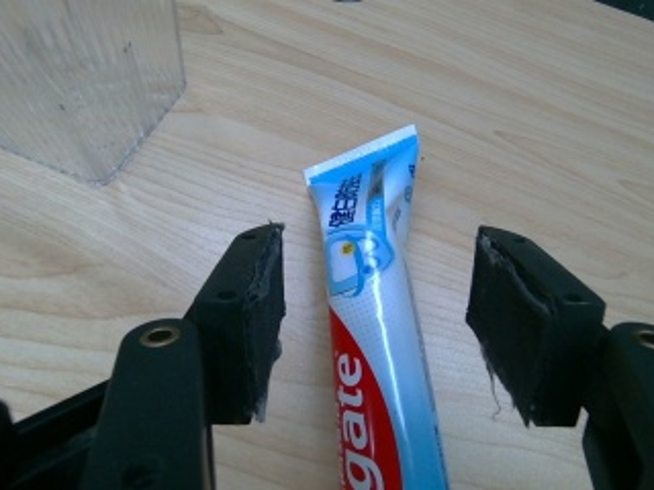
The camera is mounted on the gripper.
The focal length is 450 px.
Estimate depth: the spot at pixel (325, 362). Measure in cm. Number only.
Answer: 18.2
Compare the depth of the spot at pixel (646, 107) and the spot at pixel (556, 211). Which is farther?
Answer: spot at pixel (646, 107)
Depth ordering question: the spot at pixel (399, 86) in front of the spot at pixel (25, 397) relative to the camera?
Answer: No
What's the 3D distance the spot at pixel (493, 407) to the spot at pixel (556, 211), in cm? Number only.
Answer: 11.2
